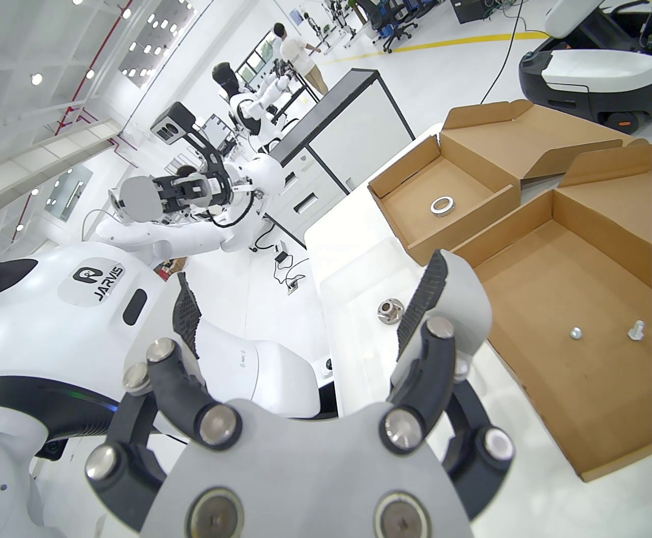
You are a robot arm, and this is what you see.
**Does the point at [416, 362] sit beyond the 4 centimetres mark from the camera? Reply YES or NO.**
YES

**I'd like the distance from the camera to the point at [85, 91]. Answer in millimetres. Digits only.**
4692

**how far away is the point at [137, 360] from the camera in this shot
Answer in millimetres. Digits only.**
79

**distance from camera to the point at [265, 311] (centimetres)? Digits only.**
249.3

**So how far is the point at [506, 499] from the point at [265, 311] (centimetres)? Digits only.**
236.6

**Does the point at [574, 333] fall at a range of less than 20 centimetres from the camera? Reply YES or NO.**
NO

